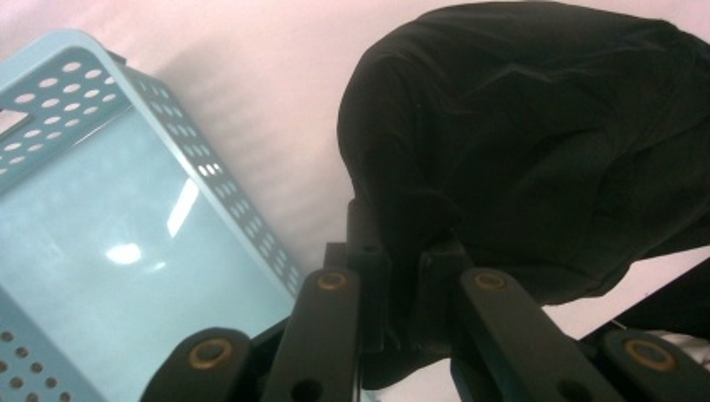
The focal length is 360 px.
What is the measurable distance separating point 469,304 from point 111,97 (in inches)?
10.16

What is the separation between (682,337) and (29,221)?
67.2 centimetres

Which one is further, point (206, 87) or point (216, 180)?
point (206, 87)

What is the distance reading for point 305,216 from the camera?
0.28 meters

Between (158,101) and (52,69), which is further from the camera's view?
(158,101)

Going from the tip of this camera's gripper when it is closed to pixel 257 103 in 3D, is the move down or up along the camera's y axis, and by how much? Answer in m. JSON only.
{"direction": "up", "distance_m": 0.079}

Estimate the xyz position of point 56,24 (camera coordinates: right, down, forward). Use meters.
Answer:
(-0.201, -0.119, 0.243)

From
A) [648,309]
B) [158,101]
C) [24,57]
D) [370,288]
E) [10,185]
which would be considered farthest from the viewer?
[648,309]

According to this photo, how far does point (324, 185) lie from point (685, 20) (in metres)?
0.31

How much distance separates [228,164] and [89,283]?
139mm

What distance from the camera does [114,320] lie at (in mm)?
278

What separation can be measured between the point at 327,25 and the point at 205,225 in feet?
0.56

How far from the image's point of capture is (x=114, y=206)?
26.4 cm

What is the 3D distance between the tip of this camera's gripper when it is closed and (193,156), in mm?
143

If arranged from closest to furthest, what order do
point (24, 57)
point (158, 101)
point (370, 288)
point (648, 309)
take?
1. point (370, 288)
2. point (24, 57)
3. point (158, 101)
4. point (648, 309)

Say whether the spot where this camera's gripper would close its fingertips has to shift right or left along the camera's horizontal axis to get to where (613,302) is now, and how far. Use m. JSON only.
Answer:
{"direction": "right", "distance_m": 0.216}

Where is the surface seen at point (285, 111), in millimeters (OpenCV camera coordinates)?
(-51, -66, 266)

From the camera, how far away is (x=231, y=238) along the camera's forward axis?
0.904 feet

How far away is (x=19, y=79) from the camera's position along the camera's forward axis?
173 millimetres

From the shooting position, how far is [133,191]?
264 mm

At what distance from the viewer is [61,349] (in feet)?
0.91

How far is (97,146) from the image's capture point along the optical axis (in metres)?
0.26

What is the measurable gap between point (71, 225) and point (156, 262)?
65 mm

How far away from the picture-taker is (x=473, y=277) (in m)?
0.07

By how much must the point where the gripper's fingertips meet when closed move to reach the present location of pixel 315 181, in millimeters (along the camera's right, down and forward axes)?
(-40, -22, 163)

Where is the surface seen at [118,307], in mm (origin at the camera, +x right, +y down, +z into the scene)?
(-182, 81, 277)
